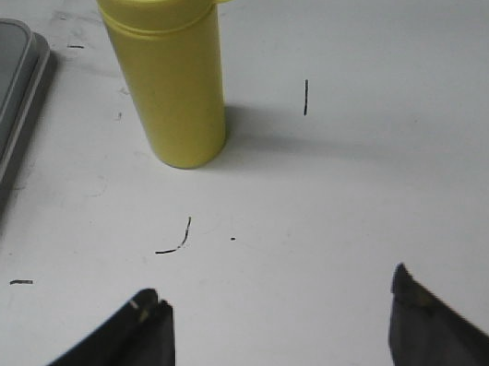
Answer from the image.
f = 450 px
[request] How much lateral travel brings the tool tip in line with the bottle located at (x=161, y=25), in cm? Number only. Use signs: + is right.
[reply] -5.9
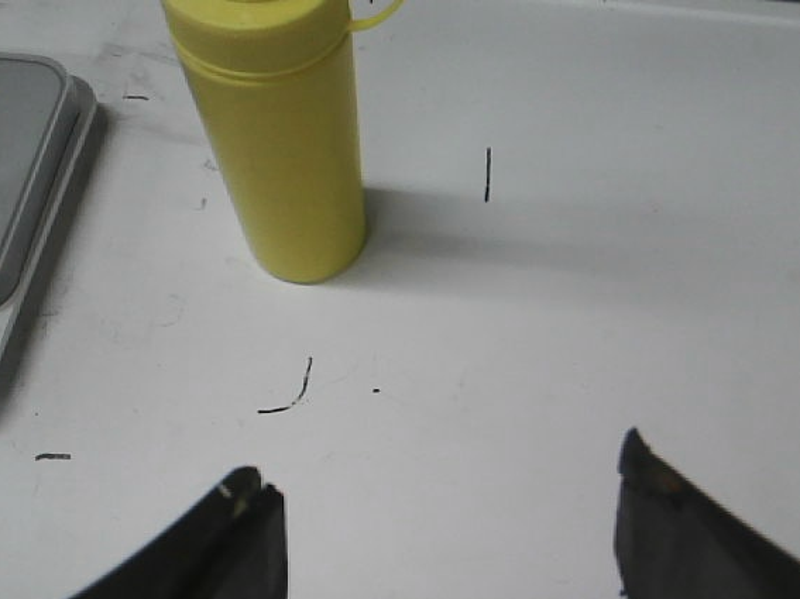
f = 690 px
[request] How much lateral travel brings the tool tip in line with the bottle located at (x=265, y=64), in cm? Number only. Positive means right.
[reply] -5.9
